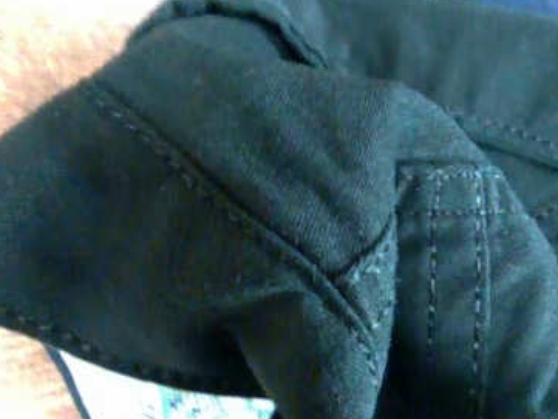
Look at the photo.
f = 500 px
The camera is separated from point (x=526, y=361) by 0.085 meters.
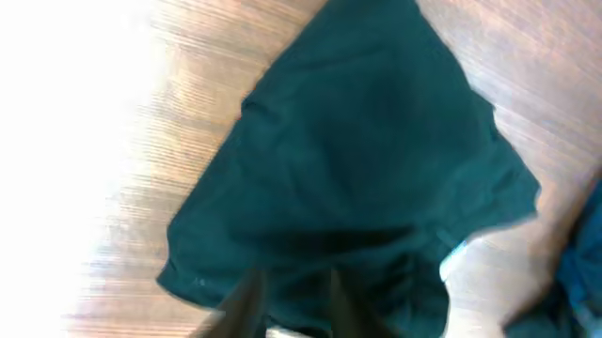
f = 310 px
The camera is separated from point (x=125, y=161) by 0.208 meters.
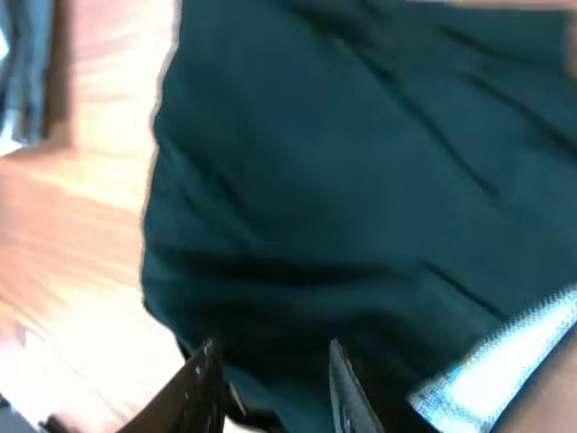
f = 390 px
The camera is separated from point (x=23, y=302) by 0.561 meters.
